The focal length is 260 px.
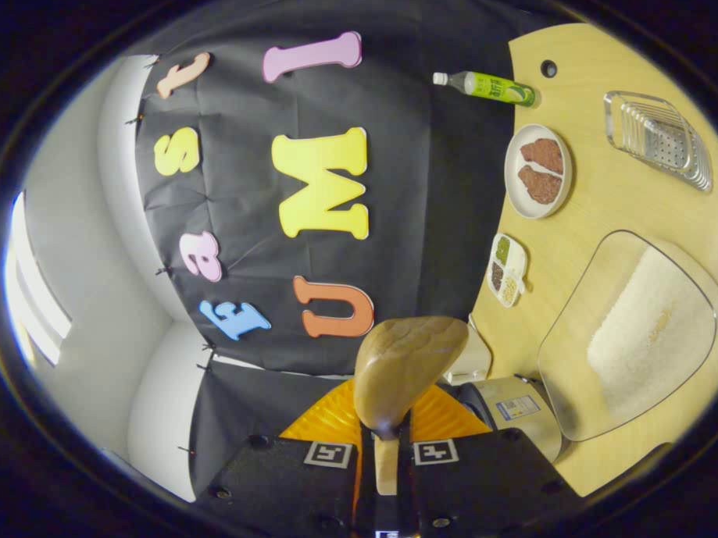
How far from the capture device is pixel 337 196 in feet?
2.257

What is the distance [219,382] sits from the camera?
1.092m

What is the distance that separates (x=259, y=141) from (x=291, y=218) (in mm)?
298

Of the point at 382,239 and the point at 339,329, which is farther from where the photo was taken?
the point at 339,329

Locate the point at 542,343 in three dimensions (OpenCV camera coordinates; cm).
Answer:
(35.2, 16.6, 36.8)

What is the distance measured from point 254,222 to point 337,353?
2.291ft

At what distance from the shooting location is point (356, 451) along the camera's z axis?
65 mm

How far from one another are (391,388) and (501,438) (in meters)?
0.048

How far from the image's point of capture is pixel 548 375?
1.071 feet

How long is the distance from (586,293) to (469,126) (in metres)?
0.521

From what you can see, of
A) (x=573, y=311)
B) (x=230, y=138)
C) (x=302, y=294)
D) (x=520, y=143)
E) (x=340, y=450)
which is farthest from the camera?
(x=302, y=294)

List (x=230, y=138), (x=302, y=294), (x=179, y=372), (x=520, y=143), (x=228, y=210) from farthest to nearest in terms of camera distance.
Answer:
1. (x=179, y=372)
2. (x=302, y=294)
3. (x=228, y=210)
4. (x=230, y=138)
5. (x=520, y=143)

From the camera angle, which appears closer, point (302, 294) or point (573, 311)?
point (573, 311)

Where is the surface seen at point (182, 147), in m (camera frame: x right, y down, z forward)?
(-0.652, -0.495, 0.631)

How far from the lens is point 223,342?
112.6 cm

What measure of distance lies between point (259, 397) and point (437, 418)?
4.336ft

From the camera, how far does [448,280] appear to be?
2.525ft

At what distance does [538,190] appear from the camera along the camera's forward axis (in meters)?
0.370

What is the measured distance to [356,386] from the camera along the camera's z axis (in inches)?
3.38

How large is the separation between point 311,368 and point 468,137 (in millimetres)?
1206

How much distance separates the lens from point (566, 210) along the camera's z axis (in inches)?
11.95

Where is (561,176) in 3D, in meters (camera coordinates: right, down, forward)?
(0.337, -0.180, 0.290)

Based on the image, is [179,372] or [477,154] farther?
[179,372]
